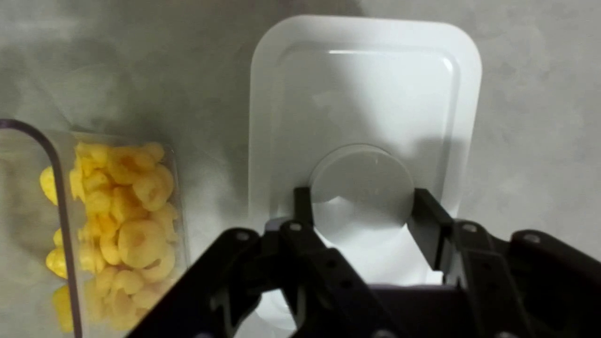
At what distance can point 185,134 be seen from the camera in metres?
0.294

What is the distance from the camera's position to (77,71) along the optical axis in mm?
289

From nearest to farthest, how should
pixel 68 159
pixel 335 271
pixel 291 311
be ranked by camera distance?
pixel 335 271
pixel 291 311
pixel 68 159

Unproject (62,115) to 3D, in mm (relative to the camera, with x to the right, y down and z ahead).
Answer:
(-202, -46, 291)

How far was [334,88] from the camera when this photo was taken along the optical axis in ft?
0.508

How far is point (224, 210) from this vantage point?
0.982 ft

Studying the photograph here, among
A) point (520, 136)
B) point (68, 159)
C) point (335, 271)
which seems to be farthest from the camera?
point (520, 136)

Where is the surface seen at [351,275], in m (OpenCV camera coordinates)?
(0.013, 0.028, 0.092)

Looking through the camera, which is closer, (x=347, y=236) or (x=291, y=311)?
(x=291, y=311)

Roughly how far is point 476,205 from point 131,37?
325 mm

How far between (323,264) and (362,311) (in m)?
0.022

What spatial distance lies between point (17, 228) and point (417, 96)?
33.9 centimetres

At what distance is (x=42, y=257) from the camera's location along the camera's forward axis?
299mm

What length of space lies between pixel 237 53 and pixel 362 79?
0.166 meters

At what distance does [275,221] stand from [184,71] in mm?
194

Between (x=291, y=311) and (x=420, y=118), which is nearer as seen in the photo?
(x=291, y=311)

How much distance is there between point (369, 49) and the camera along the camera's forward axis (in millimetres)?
150

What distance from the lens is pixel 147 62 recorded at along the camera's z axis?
0.288 metres

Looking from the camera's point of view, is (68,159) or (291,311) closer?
(291,311)

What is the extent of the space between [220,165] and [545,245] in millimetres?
238

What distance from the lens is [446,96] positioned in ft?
0.522

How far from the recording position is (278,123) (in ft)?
0.520

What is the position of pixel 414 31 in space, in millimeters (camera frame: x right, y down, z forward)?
(49, -60, 149)
